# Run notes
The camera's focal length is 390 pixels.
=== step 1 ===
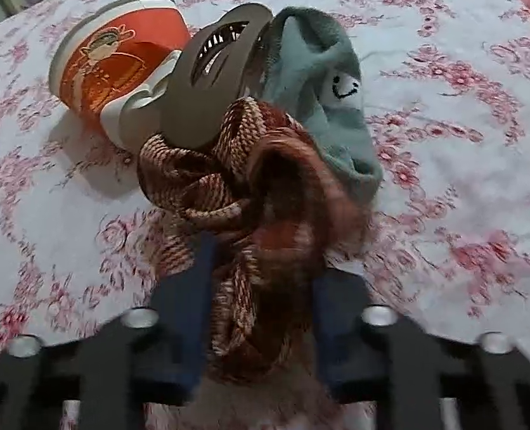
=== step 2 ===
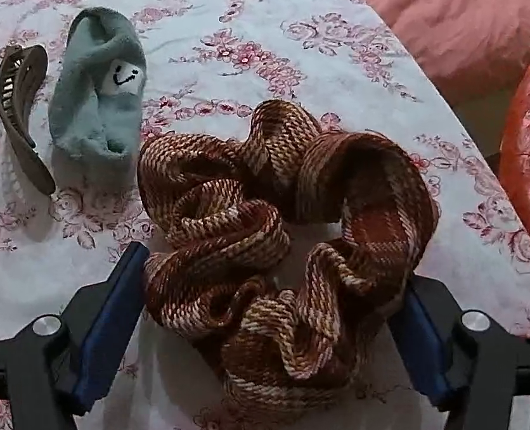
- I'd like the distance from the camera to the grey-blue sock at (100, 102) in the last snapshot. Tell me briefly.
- Close to 16.3 cm.
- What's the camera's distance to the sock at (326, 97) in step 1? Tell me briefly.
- Close to 16.4 cm.
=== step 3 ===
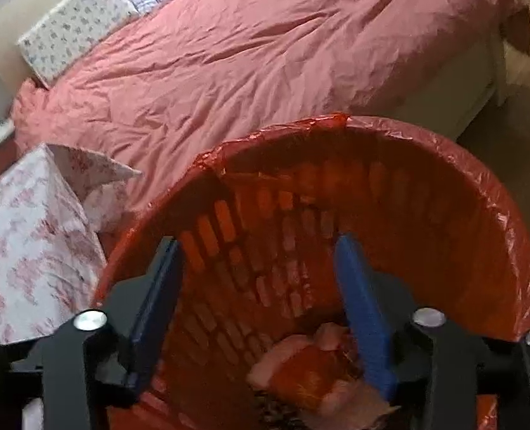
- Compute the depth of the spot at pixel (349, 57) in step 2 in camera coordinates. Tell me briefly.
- 18.0 cm, roughly.
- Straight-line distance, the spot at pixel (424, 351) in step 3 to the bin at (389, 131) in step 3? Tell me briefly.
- 18.9 cm or so.
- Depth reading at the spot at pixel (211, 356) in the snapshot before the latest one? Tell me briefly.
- About 11.2 cm from the camera.
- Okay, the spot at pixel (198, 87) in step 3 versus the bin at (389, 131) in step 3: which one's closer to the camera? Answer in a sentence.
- The bin at (389, 131) in step 3 sits closer.
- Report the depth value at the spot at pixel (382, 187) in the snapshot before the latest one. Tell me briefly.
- 9.8 cm or so.
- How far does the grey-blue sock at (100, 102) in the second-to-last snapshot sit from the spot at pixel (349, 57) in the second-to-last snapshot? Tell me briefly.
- Roughly 12.2 cm in a straight line.
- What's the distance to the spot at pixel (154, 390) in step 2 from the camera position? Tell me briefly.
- 11.3 cm from the camera.
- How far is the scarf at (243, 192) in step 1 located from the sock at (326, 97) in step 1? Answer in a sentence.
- It comes to 6.9 cm.
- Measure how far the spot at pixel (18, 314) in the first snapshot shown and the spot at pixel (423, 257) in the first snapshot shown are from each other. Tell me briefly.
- Best guess: 17.2 cm.
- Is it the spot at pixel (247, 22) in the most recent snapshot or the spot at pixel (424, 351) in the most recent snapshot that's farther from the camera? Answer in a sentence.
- The spot at pixel (247, 22) in the most recent snapshot is the farther one.
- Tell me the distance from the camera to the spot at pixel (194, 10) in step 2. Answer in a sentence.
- I'd say 21.3 cm.
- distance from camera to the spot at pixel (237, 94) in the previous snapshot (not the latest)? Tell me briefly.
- About 17.3 cm from the camera.
